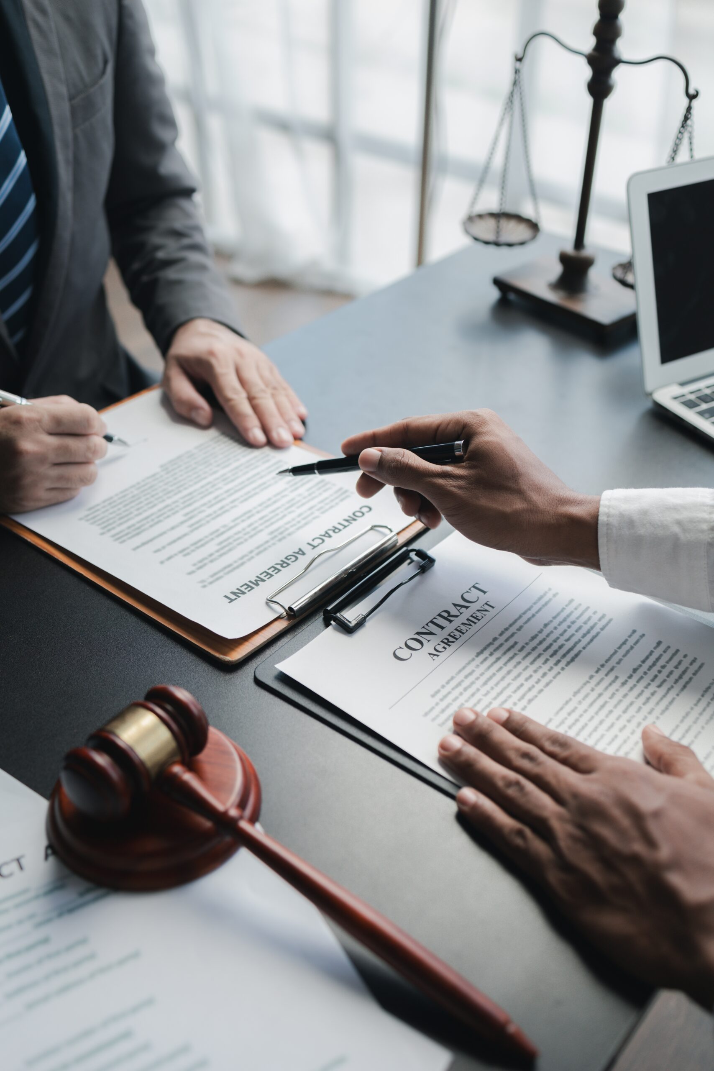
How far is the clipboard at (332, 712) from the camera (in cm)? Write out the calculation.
Edge pixels: (310, 623), (453, 798)
Physical size ≈ 19.3 cm
Size in the image = sqrt((453 - 310)^2 + (798 - 623)^2) = 226 px
Focal length ≈ 820 px
Distance = focal length * physical size / size in the image = 820 * 19.3 / 226 = 70.0 cm
